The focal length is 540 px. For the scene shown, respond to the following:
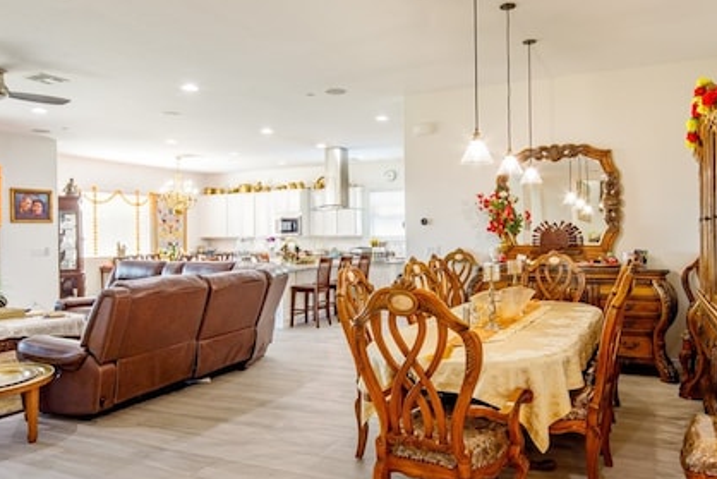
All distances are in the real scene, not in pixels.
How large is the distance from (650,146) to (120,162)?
9327mm

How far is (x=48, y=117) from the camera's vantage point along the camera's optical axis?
22.9 feet

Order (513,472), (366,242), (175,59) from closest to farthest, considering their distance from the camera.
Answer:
(513,472) → (175,59) → (366,242)

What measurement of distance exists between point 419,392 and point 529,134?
4030mm

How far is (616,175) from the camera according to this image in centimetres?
492

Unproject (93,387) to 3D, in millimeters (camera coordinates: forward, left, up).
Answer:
(3811, 1768, -996)

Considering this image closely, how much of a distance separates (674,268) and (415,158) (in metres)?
2.83

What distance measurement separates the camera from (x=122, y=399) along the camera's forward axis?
4.01 meters

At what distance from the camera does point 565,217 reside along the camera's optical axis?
205 inches

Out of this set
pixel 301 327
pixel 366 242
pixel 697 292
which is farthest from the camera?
pixel 366 242

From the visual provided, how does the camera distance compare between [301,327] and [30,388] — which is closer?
[30,388]

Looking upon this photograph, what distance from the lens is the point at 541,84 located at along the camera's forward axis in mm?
5300

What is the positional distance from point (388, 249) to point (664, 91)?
20.2ft

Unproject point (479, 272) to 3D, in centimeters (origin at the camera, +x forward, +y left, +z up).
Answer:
(506, -117, -31)

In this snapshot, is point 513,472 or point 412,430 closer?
point 412,430

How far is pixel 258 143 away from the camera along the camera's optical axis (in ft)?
28.9

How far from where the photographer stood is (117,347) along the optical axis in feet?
12.8

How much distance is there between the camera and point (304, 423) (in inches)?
145

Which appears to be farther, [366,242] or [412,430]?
[366,242]

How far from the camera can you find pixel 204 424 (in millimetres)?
3738

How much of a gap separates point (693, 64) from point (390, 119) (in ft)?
11.8

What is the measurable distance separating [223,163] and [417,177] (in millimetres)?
6192

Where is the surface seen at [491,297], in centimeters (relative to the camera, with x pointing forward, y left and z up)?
(307, -78, -34)
